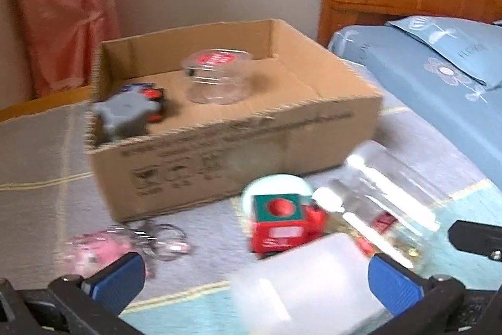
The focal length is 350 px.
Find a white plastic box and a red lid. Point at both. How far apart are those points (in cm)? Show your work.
White plastic box: at (307, 299), depth ≈ 18.4 cm
Red lid: at (217, 77), depth ≈ 35.8 cm
Difference in the image plane ≈ 18.8 cm
Depth difference = 35.8 - 18.4 = 17.4 cm
Straight-line distance = √(difference in the image plane² + depth difference²) = √(18.8² + 17.4²) = 25.6 cm
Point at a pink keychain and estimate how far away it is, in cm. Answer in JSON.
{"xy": [94, 255], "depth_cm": 21.8}
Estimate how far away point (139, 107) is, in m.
0.244
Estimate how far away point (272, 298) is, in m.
0.184
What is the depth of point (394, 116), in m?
0.420
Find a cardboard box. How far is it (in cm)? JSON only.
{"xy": [242, 137], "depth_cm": 26.0}
